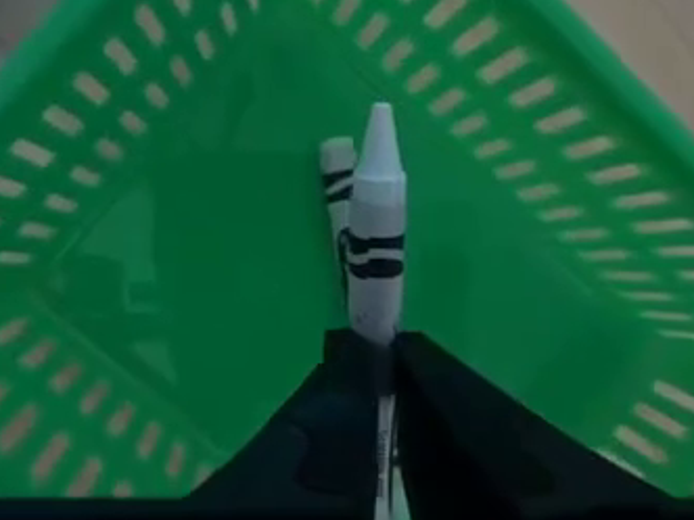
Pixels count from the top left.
Question: In a straight line, how far is the crayon at (x=375, y=218) from the fingertips? Reply in plain English.
Answer: Measured from the fingertips, the crayon at (x=375, y=218) is 2.5 cm away.

